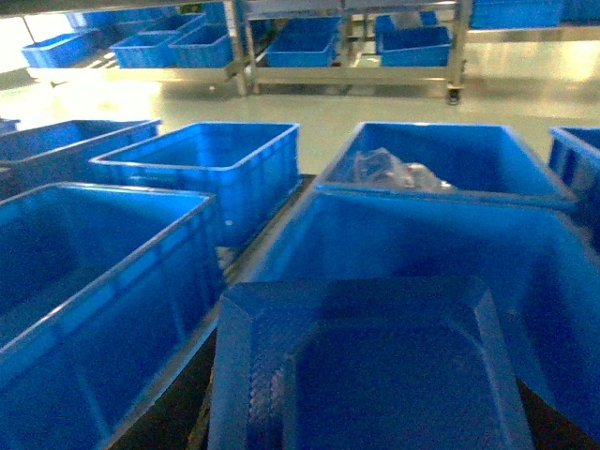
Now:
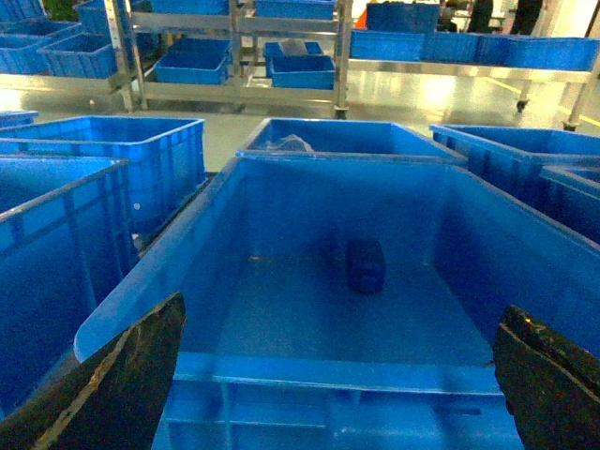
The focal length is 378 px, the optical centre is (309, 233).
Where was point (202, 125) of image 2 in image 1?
[297, 130]
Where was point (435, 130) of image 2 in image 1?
[556, 136]
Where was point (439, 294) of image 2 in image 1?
[521, 357]
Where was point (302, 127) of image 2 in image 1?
[398, 131]
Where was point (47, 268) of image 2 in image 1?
[139, 310]
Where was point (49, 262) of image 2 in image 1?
[141, 305]
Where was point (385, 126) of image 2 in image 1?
[494, 131]
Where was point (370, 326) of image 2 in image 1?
hidden
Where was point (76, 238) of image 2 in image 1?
[165, 279]
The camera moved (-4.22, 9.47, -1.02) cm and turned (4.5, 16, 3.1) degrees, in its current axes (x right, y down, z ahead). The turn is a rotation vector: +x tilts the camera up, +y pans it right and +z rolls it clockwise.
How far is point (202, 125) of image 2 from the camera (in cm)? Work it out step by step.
Match in image 1: (297, 130)
Lens distortion: small
With the camera's turn undone = (297, 130) rotated by (-4.5, -16, -3.1) degrees = (184, 161)
Shift in y = 161 − 125 = 36 px
Pixels from centre = 161 − 233 = -72 px
Depth = (focal length × move down − pixels from centre × move ahead) / shift = (378 × 9.47 − (-72) × (-1.02)) / 36 = (3579.66 − 73.44) / 36 = 3506.22 / 36 = 97.4 cm
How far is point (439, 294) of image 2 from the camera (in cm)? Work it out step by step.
Match in image 1: (521, 357)
Lens distortion: small
With the camera's turn undone = (521, 357) rotated by (-4.5, -16, -3.1) degrees = (408, 367)
Shift in y = 367 − 294 = 73 px
Pixels from centre = 367 − 233 = 134 px
Depth = (focal length × move down − pixels from centre × move ahead) / shift = (378 × 9.47 − 134 × (-1.02)) / 73 = (3579.66 − (-136.68)) / 73 = 3716.34 / 73 = 50.9 cm
